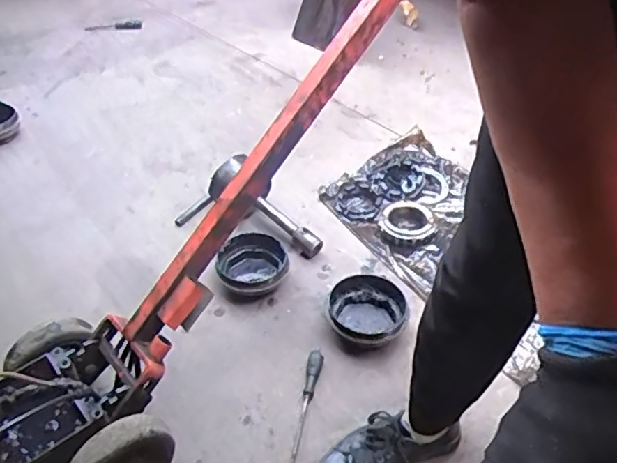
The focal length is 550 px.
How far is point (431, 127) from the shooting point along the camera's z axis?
166.7 cm

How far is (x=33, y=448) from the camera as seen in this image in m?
0.792

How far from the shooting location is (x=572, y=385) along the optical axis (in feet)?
0.964

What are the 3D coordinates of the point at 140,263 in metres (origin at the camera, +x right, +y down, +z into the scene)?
(-0.404, 0.078, 1.288)

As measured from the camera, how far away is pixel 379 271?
4.138 ft

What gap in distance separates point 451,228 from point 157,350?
2.617 ft

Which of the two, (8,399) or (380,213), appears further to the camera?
(380,213)

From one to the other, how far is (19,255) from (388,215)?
905 millimetres

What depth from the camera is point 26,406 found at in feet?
2.733

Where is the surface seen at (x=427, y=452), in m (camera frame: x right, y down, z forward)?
(0.199, 0.374, 0.940)

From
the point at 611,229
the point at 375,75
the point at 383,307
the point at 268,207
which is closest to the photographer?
the point at 611,229

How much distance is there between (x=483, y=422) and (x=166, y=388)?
58.6cm

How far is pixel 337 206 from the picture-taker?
141.9 cm

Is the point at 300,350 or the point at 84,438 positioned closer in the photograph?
the point at 84,438

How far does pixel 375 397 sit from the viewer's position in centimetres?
103.0

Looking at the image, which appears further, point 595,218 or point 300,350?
point 300,350

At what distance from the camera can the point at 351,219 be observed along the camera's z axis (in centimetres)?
139.1

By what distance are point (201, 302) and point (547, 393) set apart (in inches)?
26.20

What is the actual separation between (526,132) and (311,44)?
1880 mm

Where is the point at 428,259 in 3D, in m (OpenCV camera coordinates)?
(0.275, 0.065, 1.287)

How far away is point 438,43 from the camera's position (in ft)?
6.678

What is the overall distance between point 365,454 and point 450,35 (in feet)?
5.310

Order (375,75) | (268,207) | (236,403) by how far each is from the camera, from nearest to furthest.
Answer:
(236,403) < (268,207) < (375,75)
